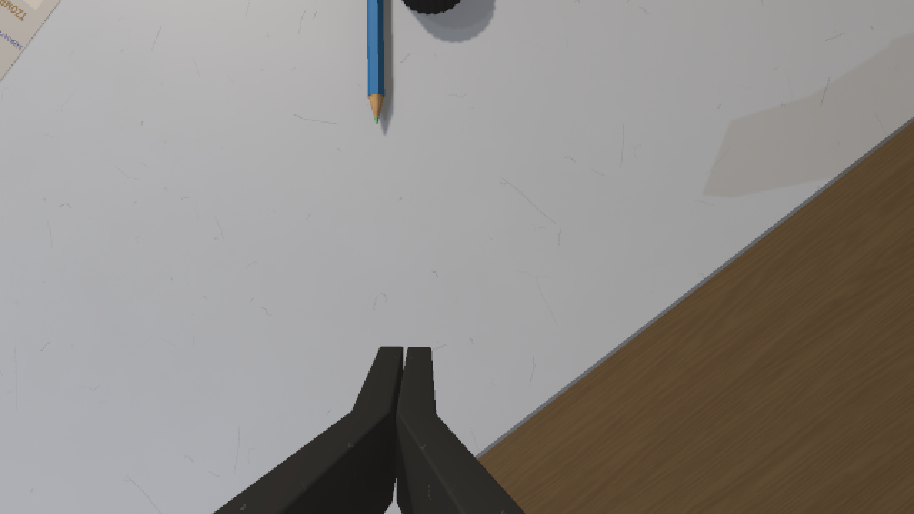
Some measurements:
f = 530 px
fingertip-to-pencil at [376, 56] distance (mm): 176
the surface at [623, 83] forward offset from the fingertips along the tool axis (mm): 146
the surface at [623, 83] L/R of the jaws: right
